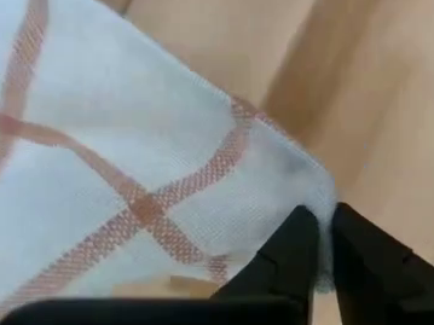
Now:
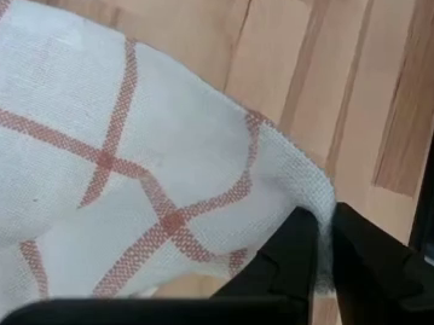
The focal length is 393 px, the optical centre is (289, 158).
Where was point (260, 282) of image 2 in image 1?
on the gripper
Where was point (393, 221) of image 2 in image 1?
out of view
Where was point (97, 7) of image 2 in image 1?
[380, 53]
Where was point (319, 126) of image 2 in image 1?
out of view
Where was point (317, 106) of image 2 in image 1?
out of view
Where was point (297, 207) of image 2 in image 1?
on the gripper
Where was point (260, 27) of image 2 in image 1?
out of view
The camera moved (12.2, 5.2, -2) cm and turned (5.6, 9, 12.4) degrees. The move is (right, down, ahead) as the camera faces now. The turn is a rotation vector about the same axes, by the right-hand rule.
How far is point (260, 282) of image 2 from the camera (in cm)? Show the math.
Match in image 1: it moves with the camera, so can't triangulate
Depth by eye ≈ 6.3 cm
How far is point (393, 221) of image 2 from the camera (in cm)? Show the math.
Match in image 1: out of view, so can't triangulate
Depth by eye ≈ 33.6 cm
